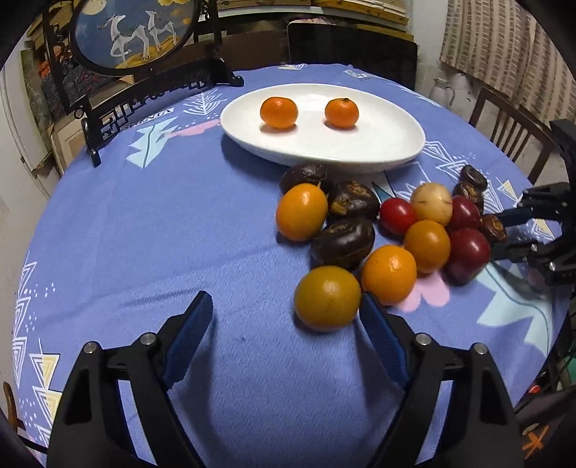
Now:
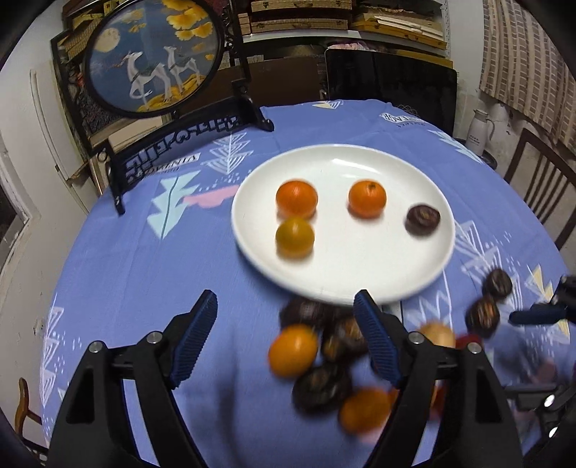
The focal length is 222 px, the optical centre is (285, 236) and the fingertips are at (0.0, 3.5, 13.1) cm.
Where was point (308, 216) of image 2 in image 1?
[290, 125]
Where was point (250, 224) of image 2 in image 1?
[237, 132]
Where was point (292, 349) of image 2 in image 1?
[301, 202]
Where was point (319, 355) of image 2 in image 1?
[326, 220]
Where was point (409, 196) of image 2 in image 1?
[379, 117]
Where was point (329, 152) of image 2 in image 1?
[302, 89]
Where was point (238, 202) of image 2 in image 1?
[224, 118]
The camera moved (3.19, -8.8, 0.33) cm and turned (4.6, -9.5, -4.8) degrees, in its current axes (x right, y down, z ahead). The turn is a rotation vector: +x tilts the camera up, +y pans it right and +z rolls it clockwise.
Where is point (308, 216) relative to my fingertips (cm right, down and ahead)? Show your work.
Match in image 1: (290, 125)
Lens distortion: too large to triangulate
Estimated depth ≈ 24.2 cm
Right of the camera = (x − centre x) × depth / focal length = (308 − 285) × 24.2 / 222 = 2.5 cm
Down from the camera = (y − centre y) × depth / focal length = (216 − 236) × 24.2 / 222 = -2.2 cm
From the fingertips = (right, down, depth) − fingertips = (2.5, -2.2, 24.2) − (0.0, 3.5, 13.1) = (2.5, -5.7, 11.1) cm
Between the fingers? no
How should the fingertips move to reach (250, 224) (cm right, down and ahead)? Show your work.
Match in image 1: (237, 132)
Lens distortion: too large to triangulate
Estimated depth ≈ 23.8 cm
Right of the camera = (x − centre x) × depth / focal length = (250 − 285) × 23.8 / 222 = -3.8 cm
Down from the camera = (y − centre y) × depth / focal length = (224 − 236) × 23.8 / 222 = -1.3 cm
From the fingertips = (right, down, depth) − fingertips = (-3.8, -1.3, 23.8) − (0.0, 3.5, 13.1) = (-3.8, -4.8, 10.7) cm
Between the fingers? no
